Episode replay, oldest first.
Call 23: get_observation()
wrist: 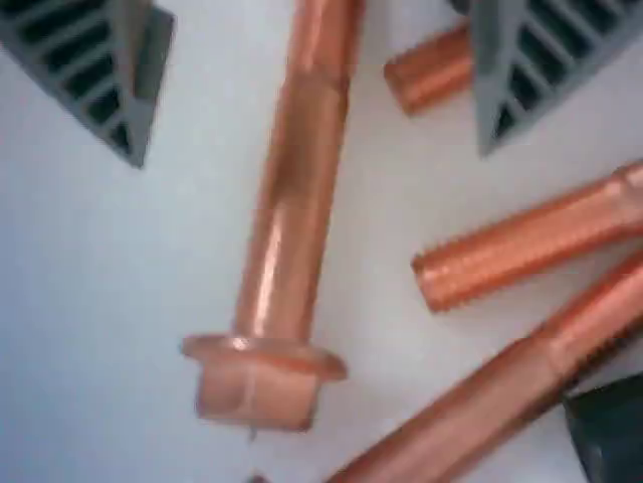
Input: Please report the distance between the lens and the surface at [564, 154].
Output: 15.5 centimeters.
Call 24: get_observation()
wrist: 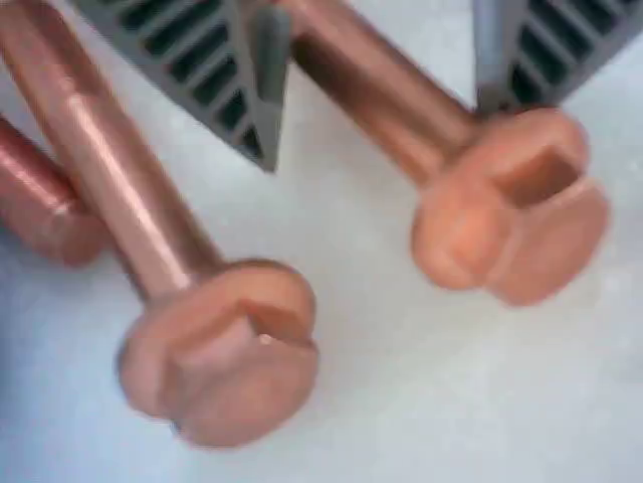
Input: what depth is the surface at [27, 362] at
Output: 12.8 centimeters.
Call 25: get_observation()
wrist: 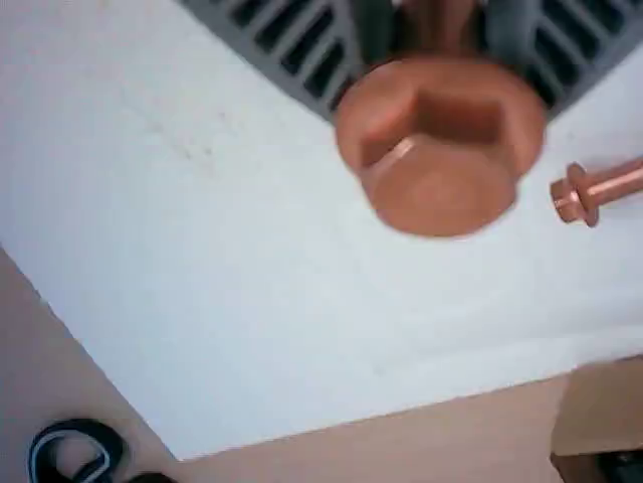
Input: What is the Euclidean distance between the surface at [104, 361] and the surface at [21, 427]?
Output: 5.6 centimeters.
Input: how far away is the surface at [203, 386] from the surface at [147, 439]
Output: 4.1 centimeters.
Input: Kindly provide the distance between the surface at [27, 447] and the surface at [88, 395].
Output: 3.8 centimeters.
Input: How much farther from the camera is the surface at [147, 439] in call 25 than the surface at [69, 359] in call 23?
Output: 6.0 centimeters.
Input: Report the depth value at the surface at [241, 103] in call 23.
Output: 16.6 centimeters.
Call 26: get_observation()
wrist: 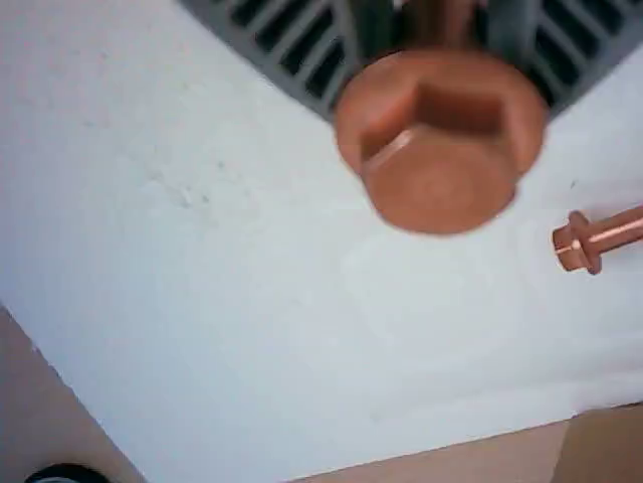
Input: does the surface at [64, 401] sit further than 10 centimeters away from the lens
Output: Yep.
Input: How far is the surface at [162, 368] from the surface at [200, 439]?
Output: 4.0 centimeters.
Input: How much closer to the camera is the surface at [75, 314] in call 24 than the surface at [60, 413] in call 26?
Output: 10.3 centimeters.
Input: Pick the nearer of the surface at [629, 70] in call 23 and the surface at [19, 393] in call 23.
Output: The surface at [629, 70] in call 23.
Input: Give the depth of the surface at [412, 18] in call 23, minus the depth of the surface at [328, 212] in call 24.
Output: 2.5 centimeters.
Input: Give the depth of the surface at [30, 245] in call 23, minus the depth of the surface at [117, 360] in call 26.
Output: -5.5 centimeters.
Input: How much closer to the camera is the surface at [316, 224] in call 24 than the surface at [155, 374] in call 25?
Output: 10.2 centimeters.
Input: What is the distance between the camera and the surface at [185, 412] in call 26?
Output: 23.0 centimeters.
